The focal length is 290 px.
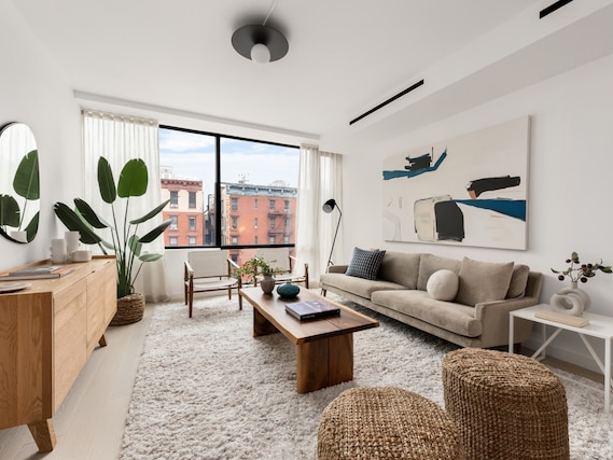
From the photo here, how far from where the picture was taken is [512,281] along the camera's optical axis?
2737 millimetres

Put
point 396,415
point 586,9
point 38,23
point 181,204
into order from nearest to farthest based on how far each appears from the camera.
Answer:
point 396,415 < point 586,9 < point 38,23 < point 181,204

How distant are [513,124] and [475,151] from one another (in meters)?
0.41

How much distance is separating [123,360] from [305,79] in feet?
10.5

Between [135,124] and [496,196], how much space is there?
4.50 meters

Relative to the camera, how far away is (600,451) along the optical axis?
1.51 m

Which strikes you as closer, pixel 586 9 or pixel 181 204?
pixel 586 9

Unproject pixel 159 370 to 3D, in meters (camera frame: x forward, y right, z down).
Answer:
(2.27, -1.15, 1.09)

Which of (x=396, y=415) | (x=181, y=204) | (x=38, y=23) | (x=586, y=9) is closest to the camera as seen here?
(x=396, y=415)

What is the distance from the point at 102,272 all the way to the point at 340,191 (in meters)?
4.10

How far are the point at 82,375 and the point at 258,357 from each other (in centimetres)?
132

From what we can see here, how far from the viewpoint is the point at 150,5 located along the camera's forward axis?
2104 mm

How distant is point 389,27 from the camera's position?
236 cm

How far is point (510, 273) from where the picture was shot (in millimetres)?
2677

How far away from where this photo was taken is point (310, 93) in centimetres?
345

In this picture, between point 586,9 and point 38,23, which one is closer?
point 586,9

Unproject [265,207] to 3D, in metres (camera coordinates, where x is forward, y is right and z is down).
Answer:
(5.24, -0.74, -0.41)

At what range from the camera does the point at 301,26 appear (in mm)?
2343

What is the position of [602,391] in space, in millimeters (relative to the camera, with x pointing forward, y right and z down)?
(2039, 2012, 1099)

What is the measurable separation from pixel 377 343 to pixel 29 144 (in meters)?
3.39

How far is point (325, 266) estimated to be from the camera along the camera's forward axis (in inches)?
219

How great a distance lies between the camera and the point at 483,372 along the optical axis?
4.66 feet

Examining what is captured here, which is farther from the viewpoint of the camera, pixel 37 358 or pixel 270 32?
pixel 270 32
